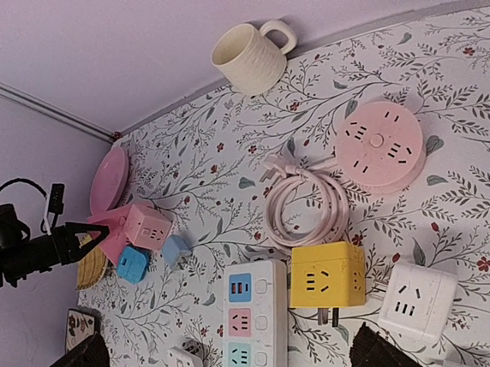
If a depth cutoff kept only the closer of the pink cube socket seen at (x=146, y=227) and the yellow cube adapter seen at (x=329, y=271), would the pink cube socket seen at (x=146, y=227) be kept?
no
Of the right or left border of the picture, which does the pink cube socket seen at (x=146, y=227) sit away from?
right
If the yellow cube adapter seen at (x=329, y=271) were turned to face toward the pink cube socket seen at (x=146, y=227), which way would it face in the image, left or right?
left
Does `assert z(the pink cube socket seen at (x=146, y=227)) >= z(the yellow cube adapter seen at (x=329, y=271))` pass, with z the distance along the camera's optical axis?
yes
